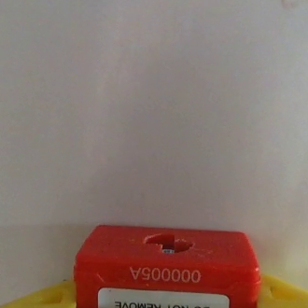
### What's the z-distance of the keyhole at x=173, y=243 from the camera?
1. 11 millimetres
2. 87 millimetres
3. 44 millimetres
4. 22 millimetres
2

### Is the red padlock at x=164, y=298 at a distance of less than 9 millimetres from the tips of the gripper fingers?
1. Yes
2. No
2

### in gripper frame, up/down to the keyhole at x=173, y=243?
17 millimetres up.

